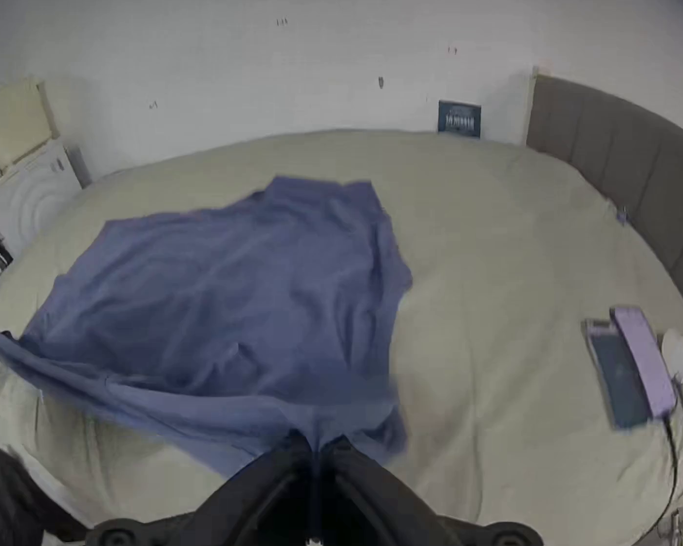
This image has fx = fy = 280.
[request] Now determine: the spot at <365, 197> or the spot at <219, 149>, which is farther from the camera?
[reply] spot at <219, 149>
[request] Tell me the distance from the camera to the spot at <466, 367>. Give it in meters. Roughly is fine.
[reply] 0.23
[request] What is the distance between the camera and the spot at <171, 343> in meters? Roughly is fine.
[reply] 0.25
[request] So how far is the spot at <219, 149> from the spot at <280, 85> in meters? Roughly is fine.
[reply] 0.34
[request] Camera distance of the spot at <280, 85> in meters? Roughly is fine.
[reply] 0.90
